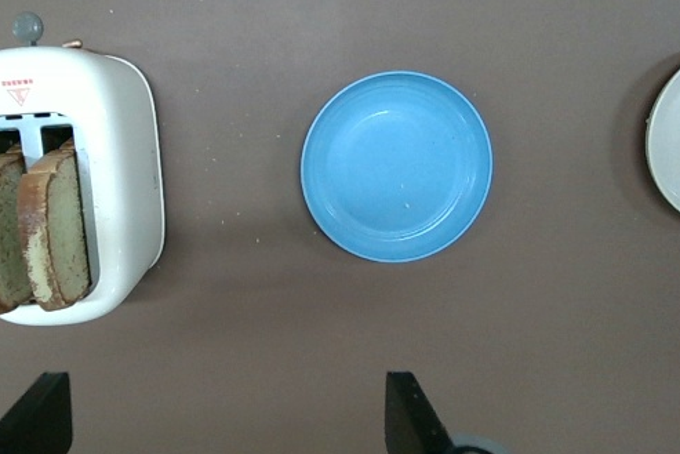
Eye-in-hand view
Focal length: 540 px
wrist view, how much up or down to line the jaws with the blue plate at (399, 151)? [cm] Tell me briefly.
Should be 5.8 cm up.
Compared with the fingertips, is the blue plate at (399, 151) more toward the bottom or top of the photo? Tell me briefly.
The blue plate at (399, 151) is nearer the top of the photo than the fingertips.
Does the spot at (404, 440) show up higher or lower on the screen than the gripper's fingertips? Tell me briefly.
In the image, the spot at (404, 440) appears lower than the gripper's fingertips.
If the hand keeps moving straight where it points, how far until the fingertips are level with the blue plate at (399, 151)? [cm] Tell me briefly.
Estimated 40.5 cm.
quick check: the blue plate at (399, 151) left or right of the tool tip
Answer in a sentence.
The answer is right.
